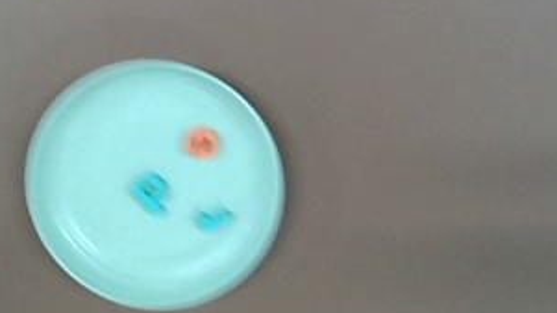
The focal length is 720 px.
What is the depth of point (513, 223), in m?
0.572
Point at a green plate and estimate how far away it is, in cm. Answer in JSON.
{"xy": [154, 171], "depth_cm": 57.7}
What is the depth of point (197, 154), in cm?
57.3
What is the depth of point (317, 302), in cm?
59.0
